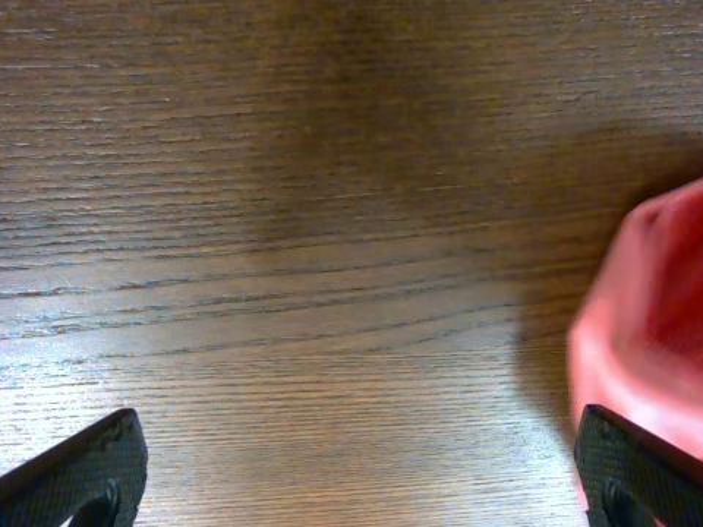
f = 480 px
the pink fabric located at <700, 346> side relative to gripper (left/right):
right
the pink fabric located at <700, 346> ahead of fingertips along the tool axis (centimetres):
3.8
